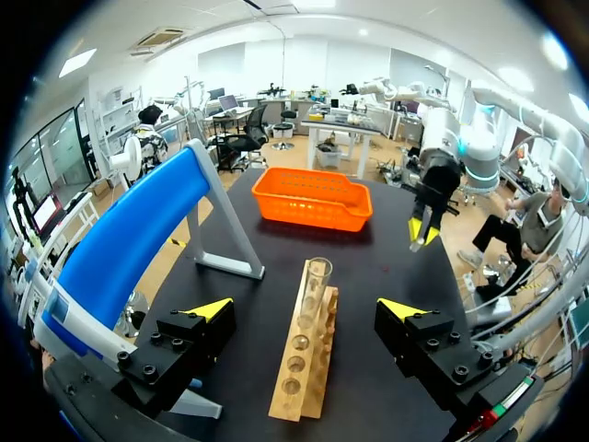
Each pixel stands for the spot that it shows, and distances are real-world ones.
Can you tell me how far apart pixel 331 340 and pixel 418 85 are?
5.729 ft

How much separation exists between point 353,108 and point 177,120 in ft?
9.011

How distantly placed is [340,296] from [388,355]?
6.03 inches

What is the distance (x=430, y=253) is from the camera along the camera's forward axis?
44.6cm

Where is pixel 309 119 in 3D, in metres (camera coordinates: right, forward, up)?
(0.054, 1.516, 0.979)

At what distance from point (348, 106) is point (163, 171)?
2.686m

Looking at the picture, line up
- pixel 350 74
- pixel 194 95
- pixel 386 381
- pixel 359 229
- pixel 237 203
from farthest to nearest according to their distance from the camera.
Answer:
pixel 350 74, pixel 194 95, pixel 237 203, pixel 359 229, pixel 386 381

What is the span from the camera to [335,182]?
548mm

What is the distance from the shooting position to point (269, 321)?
0.316m

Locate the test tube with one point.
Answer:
(315, 279)

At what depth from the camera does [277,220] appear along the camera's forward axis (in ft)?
1.677

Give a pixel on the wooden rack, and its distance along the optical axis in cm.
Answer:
[296,388], 17.3 cm

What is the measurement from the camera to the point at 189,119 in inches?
80.97

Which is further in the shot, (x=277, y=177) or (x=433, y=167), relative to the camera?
(x=277, y=177)

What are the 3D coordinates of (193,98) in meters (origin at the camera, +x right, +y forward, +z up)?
(-1.676, 2.116, 2.028)

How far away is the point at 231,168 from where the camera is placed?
7.766 ft

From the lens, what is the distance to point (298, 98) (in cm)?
334.8

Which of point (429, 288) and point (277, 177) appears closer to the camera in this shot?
point (429, 288)

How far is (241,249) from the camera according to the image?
1.083 feet
